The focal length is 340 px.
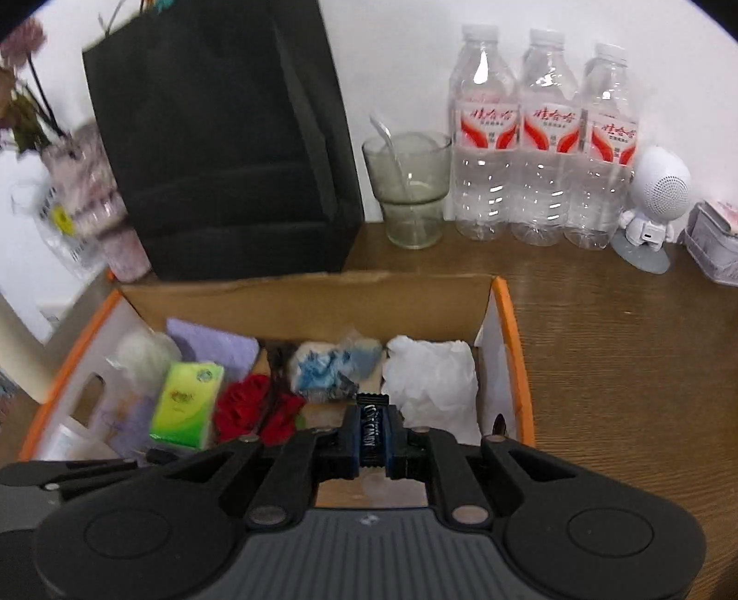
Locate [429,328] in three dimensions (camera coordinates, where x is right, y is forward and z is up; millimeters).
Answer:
(42, 237, -20)

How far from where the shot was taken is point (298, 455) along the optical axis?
77 millimetres

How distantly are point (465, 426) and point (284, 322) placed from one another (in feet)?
0.496

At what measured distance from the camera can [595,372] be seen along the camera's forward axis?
0.714 feet

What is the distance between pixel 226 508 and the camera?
0.186ft

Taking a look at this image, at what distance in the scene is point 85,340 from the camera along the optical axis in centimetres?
22.1

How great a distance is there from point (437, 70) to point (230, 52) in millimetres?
194

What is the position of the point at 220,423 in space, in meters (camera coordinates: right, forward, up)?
(-0.099, 0.203, -0.080)

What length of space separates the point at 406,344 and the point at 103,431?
276 millimetres

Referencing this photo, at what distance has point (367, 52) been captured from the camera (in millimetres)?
280

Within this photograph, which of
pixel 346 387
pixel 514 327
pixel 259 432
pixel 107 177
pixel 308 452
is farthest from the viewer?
pixel 107 177

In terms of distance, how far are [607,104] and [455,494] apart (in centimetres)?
34.5

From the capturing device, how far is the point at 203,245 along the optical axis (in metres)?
0.343

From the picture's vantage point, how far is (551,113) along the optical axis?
242 millimetres

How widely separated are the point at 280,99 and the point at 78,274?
543mm

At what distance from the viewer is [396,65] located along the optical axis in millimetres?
286

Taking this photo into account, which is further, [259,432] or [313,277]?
[313,277]

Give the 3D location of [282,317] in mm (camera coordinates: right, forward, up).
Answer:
(-64, 252, -12)

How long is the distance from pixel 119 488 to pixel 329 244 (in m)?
0.278

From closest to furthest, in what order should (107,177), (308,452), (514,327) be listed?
(308,452) → (514,327) → (107,177)

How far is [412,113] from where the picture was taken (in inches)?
12.68
